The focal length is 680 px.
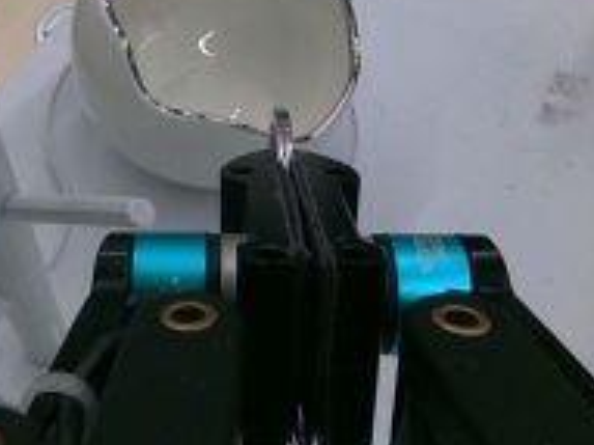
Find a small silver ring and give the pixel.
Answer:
(281, 129)

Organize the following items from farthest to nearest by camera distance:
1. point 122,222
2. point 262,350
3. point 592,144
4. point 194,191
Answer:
1. point 592,144
2. point 194,191
3. point 122,222
4. point 262,350

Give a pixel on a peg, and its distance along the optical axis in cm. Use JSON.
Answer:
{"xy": [73, 210], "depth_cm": 15.7}

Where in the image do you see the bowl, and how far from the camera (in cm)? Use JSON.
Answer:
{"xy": [228, 38], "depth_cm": 32.5}

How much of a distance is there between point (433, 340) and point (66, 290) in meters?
0.25

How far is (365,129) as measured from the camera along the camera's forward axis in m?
0.39

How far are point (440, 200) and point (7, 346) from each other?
23.2 cm

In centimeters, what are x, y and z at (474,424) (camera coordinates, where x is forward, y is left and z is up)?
(6.2, -1.5, -1.7)

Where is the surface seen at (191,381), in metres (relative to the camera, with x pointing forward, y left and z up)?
(0.063, 0.010, -0.015)

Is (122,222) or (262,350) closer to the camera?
(262,350)

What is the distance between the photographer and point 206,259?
3.36 inches

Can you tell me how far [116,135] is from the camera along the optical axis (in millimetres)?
278

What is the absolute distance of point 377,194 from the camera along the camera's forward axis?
0.37 metres

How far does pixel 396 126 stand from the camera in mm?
399

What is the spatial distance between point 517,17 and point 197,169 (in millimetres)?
293

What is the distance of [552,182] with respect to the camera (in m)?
0.40

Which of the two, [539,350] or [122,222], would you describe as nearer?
[539,350]

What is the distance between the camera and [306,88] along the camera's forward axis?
0.33 metres

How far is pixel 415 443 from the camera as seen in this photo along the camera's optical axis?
0.08 metres
